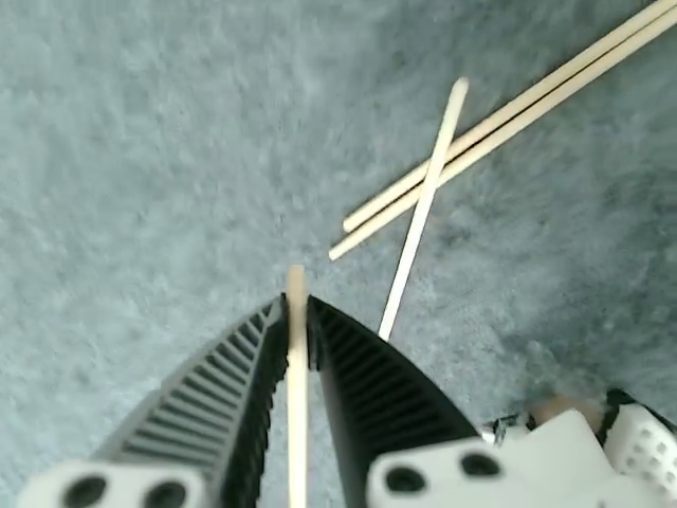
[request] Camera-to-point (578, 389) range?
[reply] 23.4cm
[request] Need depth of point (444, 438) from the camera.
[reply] 8.3cm
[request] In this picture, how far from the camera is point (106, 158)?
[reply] 23.7cm
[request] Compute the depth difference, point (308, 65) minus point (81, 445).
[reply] -9.2cm
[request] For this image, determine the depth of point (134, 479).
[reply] 7.0cm
